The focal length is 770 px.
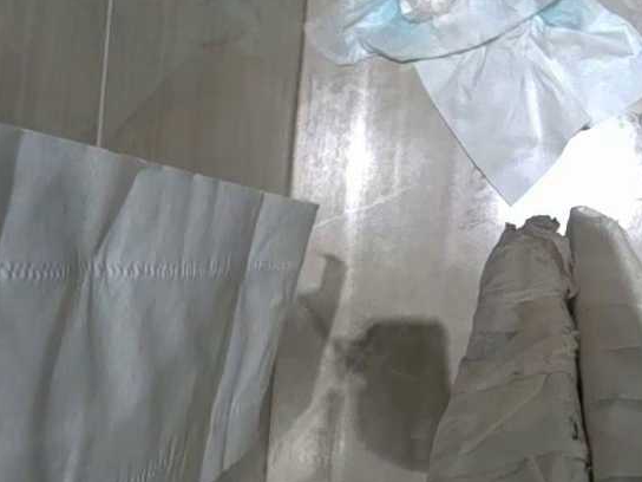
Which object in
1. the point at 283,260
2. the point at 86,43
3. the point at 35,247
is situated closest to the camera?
the point at 35,247

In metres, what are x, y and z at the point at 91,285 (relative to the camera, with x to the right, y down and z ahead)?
(-0.045, 0.009, 0.168)

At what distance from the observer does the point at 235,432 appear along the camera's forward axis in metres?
0.281

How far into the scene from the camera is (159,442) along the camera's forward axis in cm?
20.9

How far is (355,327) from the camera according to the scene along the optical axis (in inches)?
23.09

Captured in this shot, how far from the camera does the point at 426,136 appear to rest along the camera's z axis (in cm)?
58.7

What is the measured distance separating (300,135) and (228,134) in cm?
13.4

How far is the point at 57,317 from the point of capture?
0.519 feet

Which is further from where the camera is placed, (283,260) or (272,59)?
(272,59)

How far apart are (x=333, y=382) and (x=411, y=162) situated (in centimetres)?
17.8

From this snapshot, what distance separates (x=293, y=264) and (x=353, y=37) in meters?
0.354

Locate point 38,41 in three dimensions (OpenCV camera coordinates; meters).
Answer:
(-0.099, -0.071, 0.305)

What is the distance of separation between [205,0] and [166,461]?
29.2 centimetres

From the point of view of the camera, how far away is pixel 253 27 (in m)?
0.507

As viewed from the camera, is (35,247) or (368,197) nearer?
(35,247)

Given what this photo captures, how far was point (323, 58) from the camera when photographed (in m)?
0.607

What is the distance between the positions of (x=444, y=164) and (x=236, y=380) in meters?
0.355

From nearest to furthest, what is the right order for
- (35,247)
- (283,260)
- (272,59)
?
1. (35,247)
2. (283,260)
3. (272,59)

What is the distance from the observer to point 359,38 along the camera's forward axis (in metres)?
0.600

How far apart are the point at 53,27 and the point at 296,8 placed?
31.2 centimetres

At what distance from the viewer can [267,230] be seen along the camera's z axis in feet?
0.852

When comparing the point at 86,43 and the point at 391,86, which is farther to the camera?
the point at 391,86

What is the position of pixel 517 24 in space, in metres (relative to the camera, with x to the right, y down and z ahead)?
(0.148, -0.163, 0.565)
